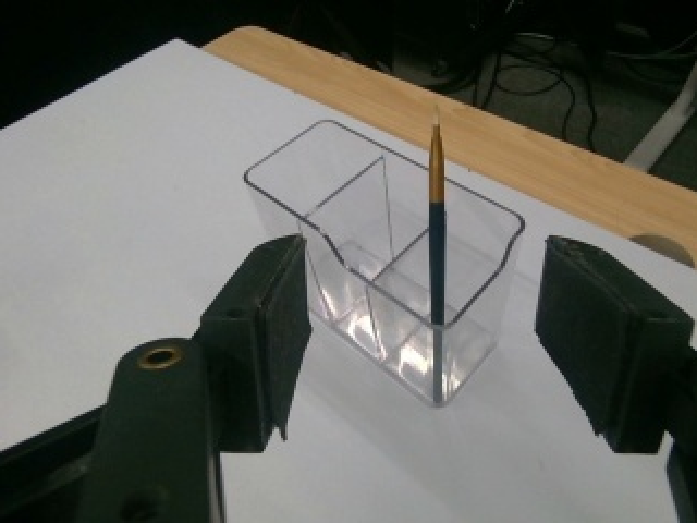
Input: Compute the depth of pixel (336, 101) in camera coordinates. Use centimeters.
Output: 48.8 cm or so.
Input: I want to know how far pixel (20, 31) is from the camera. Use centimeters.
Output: 66.1 cm.
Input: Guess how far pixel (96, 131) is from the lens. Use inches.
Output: 18.4 in from the camera.
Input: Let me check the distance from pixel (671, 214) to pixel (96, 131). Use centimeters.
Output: I'd say 50.9 cm.
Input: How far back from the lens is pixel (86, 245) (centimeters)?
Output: I'd estimate 37.3 cm.
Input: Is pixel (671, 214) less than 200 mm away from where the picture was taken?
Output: nope
